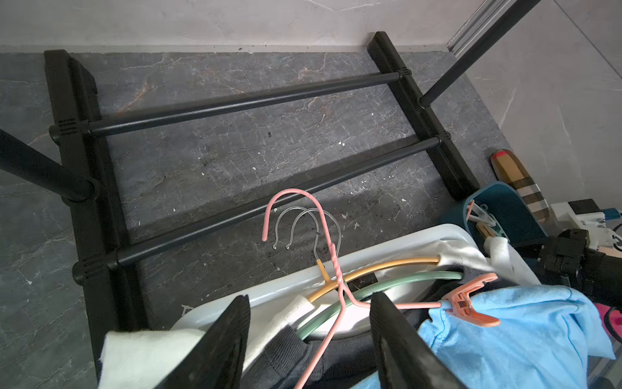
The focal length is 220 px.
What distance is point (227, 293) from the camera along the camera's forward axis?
27.2cm

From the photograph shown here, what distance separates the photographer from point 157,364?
5.72 inches

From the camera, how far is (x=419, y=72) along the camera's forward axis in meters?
0.551

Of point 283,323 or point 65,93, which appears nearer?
point 283,323

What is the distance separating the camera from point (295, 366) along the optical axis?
157 mm

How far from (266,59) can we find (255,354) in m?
0.437

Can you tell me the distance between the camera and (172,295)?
25.5 cm

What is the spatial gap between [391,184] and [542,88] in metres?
0.500

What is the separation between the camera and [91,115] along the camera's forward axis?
0.276m

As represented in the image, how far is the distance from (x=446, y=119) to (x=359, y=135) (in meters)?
0.252

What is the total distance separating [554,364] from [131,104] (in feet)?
1.841

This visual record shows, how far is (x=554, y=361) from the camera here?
19.5 centimetres

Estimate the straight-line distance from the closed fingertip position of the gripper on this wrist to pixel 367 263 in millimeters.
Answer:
138

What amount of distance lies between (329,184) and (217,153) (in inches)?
6.93

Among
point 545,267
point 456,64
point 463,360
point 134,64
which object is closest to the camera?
point 463,360

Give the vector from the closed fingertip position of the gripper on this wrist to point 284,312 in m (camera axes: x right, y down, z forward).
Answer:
(-0.021, 0.044, 0.079)

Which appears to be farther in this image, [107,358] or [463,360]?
[463,360]

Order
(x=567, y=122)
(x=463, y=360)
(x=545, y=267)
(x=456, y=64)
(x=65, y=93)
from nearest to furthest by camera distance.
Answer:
(x=463, y=360) → (x=65, y=93) → (x=545, y=267) → (x=456, y=64) → (x=567, y=122)

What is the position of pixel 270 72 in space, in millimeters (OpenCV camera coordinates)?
(-76, -202, 414)

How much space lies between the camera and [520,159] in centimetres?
60.5

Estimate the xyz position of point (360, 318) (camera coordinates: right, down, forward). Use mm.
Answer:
(49, 121, 212)

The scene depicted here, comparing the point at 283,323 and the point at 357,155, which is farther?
the point at 357,155

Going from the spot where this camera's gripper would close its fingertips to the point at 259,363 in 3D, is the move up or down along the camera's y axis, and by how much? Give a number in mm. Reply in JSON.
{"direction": "down", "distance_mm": 67}

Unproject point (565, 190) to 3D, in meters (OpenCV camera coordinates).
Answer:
(0.637, 0.012, 0.541)

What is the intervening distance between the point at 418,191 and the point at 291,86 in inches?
12.08

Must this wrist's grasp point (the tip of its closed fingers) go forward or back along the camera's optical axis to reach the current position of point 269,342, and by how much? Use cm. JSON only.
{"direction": "forward", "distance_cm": 6.5}

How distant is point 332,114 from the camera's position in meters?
0.419
